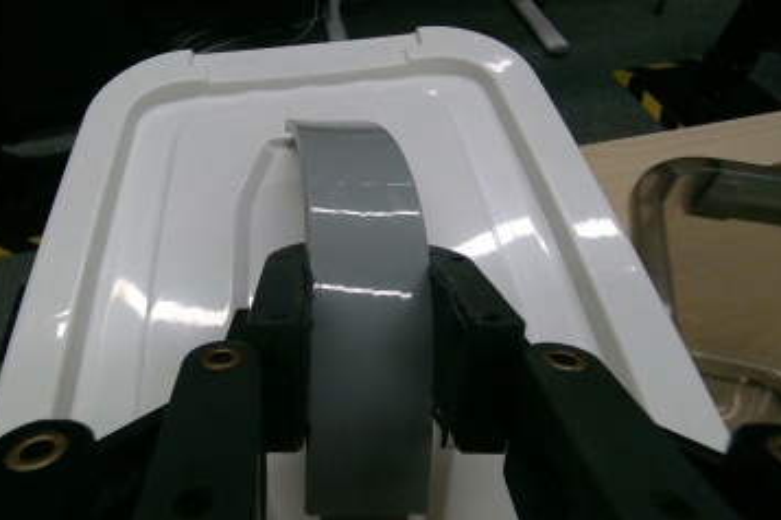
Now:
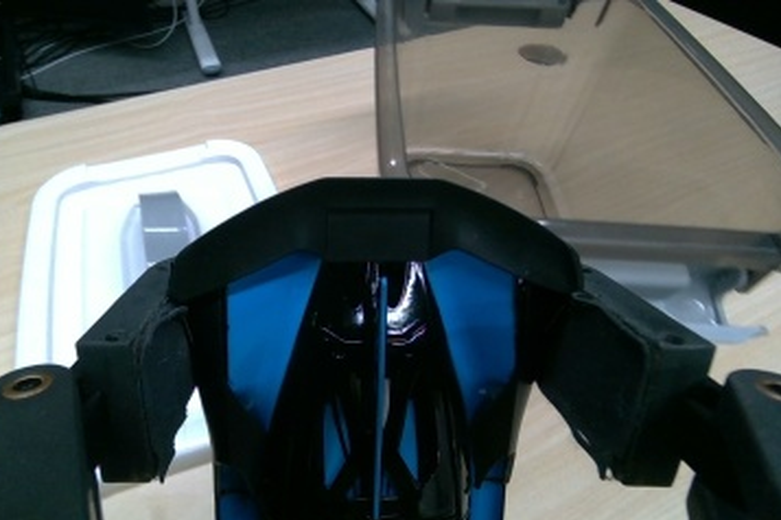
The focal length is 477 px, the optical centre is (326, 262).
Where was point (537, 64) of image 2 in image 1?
out of view
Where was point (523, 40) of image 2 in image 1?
out of view
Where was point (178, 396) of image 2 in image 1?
on the gripper
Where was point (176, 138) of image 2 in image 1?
hidden
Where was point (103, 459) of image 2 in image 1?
on the gripper
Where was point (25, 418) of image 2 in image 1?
on the gripper
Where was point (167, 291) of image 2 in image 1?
on the gripper
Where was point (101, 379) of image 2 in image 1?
on the gripper
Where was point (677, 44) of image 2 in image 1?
out of view
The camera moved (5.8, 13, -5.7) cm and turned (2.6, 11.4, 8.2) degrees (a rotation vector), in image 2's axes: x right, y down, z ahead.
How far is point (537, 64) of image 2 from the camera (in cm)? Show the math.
Match in image 1: out of view, so can't triangulate
Depth ≈ 33.6 cm
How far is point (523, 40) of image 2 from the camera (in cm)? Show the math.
Match in image 1: out of view, so can't triangulate
Depth ≈ 32.8 cm
